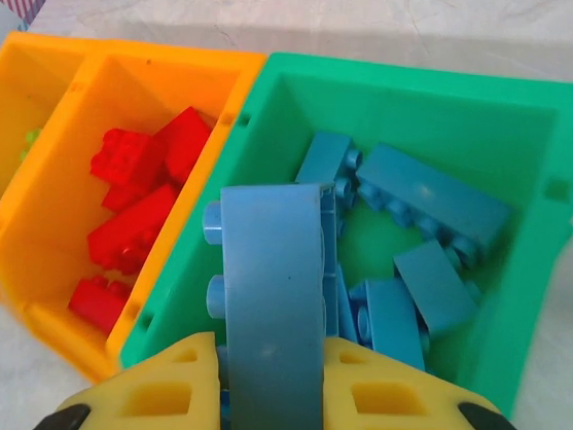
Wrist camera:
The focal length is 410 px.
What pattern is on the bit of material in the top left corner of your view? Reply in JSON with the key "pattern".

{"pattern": "stripes"}

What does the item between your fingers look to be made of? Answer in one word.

Plastic

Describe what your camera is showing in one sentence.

My yellow gripper fingers are holding a blue toy brick above a green bin with more blue bricks in it, next to orange compartments, one of which holds red bricks.

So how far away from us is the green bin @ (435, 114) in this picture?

0.149 metres

